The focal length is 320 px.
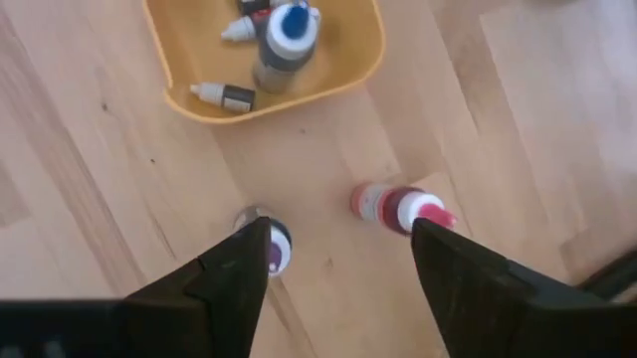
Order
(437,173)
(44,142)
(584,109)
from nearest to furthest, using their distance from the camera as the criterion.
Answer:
(44,142) → (437,173) → (584,109)

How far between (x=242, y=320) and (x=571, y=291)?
6.4 centimetres

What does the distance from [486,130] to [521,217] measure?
97mm

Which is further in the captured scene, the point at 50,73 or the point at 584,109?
the point at 584,109

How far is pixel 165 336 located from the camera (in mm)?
37

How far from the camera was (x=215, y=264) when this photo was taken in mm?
68

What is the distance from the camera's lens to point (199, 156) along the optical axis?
0.257m

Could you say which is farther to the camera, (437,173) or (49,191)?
(437,173)

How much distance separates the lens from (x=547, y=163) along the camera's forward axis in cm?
33.6

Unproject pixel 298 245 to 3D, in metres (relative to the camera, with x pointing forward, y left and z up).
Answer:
(0.275, 0.016, -0.056)

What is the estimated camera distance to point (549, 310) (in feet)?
0.174

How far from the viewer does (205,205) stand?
0.258 metres

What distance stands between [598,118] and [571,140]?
45 mm

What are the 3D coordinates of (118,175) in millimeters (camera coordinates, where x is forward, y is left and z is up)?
(244, 151, 3)

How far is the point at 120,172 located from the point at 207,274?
22.3 centimetres

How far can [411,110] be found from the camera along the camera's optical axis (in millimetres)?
299

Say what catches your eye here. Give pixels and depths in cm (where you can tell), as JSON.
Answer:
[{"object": "purple bottle", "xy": [276, 250]}, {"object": "pink bottle", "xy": [403, 210], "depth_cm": 20.5}]

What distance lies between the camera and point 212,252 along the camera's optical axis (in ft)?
0.238
